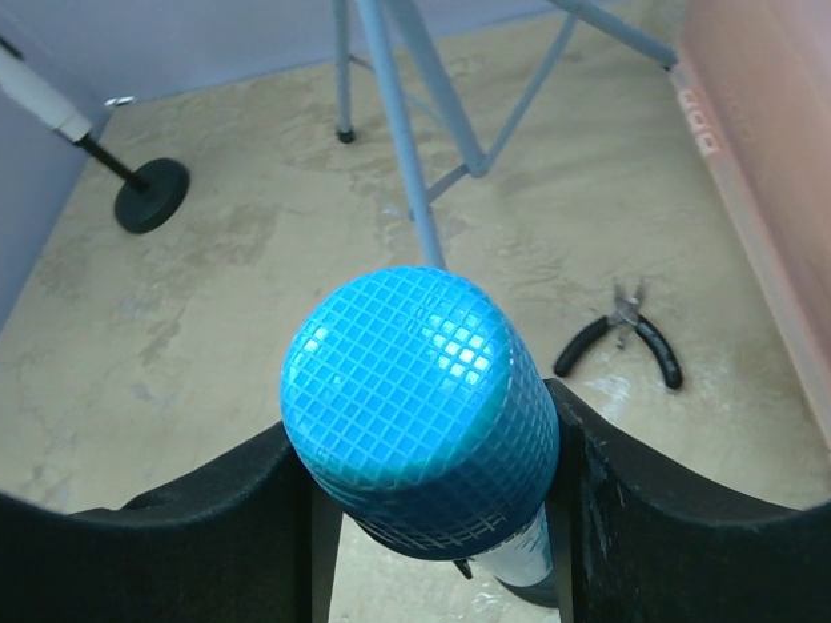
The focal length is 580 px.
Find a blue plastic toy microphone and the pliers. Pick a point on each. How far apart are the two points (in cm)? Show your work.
Blue plastic toy microphone: at (417, 402), depth: about 7.9 cm
Pliers: at (625, 318), depth: about 43.2 cm
Offset across the image: about 13.6 cm
Depth offset = 43.2 - 7.9 = 35.3 cm
Straight-line distance = sqrt(offset across the image^2 + depth offset^2) = sqrt(13.6^2 + 35.3^2) = 37.8 cm
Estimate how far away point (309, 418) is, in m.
0.083
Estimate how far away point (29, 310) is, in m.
0.724
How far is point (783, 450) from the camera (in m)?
0.365
